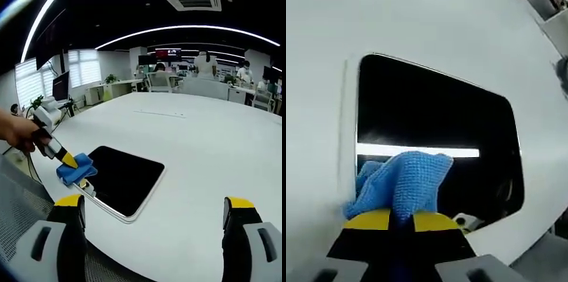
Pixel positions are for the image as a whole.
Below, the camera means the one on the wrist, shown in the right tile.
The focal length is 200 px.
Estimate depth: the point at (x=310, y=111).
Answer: Around 11.9cm
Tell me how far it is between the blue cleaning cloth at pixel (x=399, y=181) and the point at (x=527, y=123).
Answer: Around 29.1cm
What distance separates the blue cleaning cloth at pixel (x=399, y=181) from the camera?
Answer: Around 11.8cm
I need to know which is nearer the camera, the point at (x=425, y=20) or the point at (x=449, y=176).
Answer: The point at (x=449, y=176)
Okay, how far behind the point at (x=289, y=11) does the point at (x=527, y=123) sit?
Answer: Around 21.0cm
